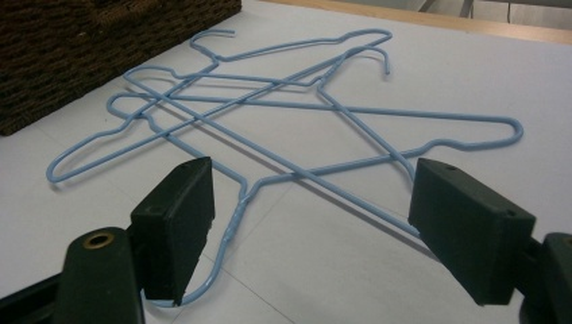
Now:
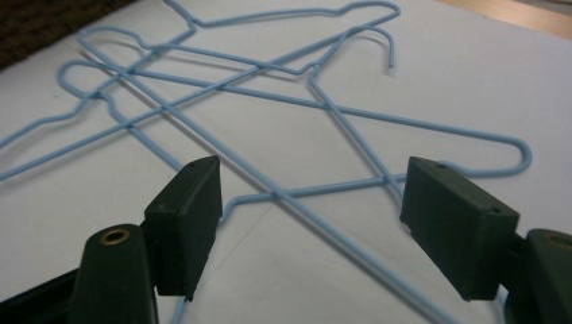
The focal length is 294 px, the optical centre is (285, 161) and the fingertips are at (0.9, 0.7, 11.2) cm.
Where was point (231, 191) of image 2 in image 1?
[256, 175]
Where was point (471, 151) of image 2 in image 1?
[468, 130]
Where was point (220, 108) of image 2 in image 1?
[243, 116]
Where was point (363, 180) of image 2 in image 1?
[372, 157]
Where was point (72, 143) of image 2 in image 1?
[119, 152]
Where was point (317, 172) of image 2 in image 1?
[331, 155]
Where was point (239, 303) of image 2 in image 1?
[268, 260]
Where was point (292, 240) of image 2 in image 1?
[313, 208]
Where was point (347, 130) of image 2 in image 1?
[355, 123]
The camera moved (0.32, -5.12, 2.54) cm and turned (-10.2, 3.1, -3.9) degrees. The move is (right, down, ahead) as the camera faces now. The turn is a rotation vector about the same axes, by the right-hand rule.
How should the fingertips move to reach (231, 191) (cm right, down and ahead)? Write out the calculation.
Same point in image 1: (256, 175)
Lens distortion: small
Corrected for the turn = (256, 175) rotated by (10.2, -3.1, 3.9) degrees = (240, 120)
Disparity in y = 120 - 191 = -71 px
Pixels from centre = 120 - 161 = -41 px
Depth = (focal length * move down - pixels from centre * move ahead) / disparity = (294 * (-5.12) - (-41) * 2.54) / (-71) = (-1505.28 - (-104.14)) / (-71) = -1401.14 / (-71) = 19.7 cm
Right of the camera = (x - centre x) * depth / focal length = (231 - 285) * 19.7 / 294 = -3.6 cm
Down from the camera = (y - centre y) * depth / focal length = (191 - 161) * 19.7 / 294 = 2.0 cm
From the fingertips = (right, down, depth) - fingertips = (-3.6, 2.0, 19.7) - (0.9, 0.7, 11.2) = (-4.5, 1.3, 8.5) cm
Would closing now pinch that exact spot? no
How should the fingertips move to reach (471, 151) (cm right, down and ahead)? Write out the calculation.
Same point in image 1: (468, 130)
Lens distortion: small
Corrected for the turn = (468, 130) rotated by (10.2, -3.1, 3.9) degrees = (455, 90)
Disparity in y = 90 - 151 = -61 px
Pixels from centre = 90 - 161 = -71 px
Depth = (focal length * move down - pixels from centre * move ahead) / disparity = (294 * (-5.12) - (-71) * 2.54) / (-61) = (-1505.28 - (-180.34)) / (-61) = -1324.94 / (-61) = 21.7 cm
Right of the camera = (x - centre x) * depth / focal length = (471 - 285) * 21.7 / 294 = 13.7 cm
Down from the camera = (y - centre y) * depth / focal length = (151 - 161) * 21.7 / 294 = -0.7 cm
From the fingertips = (right, down, depth) - fingertips = (13.7, -0.7, 21.7) - (0.9, 0.7, 11.2) = (12.8, -1.4, 10.5) cm
Would closing now pinch that exact spot? no
